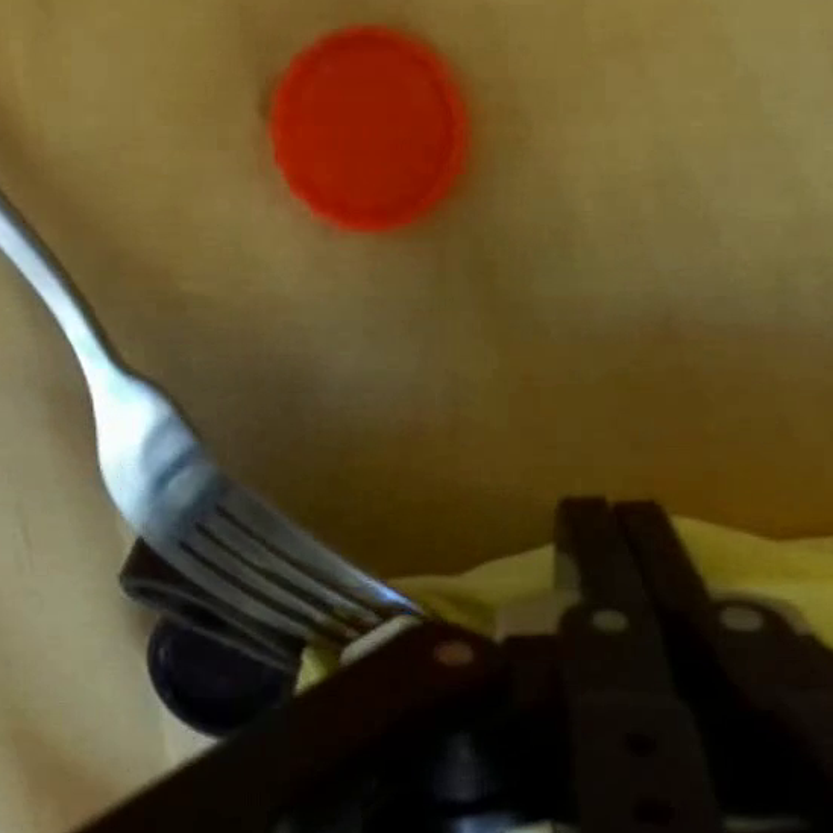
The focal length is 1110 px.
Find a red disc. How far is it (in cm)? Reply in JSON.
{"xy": [367, 116], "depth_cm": 17.6}
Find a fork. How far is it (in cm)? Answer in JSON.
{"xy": [272, 575], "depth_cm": 19.5}
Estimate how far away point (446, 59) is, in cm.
17.6
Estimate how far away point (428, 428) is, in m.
0.197
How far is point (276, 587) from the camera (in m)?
0.196
